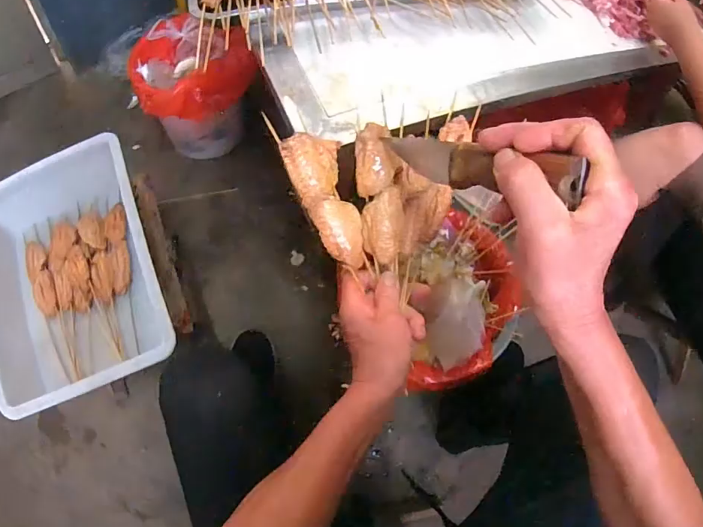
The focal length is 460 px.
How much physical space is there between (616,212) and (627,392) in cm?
11.3

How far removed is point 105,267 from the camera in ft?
1.993

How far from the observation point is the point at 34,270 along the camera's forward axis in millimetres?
595

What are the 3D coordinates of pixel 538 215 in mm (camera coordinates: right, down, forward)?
(93, -24, 217)

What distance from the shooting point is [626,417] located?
0.234 meters

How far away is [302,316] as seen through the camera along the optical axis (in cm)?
86.5

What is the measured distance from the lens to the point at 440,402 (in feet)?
2.682

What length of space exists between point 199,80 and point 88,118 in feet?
1.631

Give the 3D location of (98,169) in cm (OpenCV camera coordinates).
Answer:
(-39.5, -14.5, 63.2)

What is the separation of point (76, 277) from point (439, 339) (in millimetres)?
535

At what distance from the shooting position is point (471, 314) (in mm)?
662

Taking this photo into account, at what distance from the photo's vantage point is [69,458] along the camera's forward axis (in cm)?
70.0

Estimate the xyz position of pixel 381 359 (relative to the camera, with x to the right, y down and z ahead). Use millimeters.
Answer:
(26, 84, 396)

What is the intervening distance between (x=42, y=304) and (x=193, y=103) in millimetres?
408

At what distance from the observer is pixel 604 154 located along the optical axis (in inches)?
8.26

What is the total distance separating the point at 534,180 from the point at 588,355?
106 millimetres

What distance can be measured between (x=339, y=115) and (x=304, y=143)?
5.4 centimetres

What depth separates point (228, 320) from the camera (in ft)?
2.791
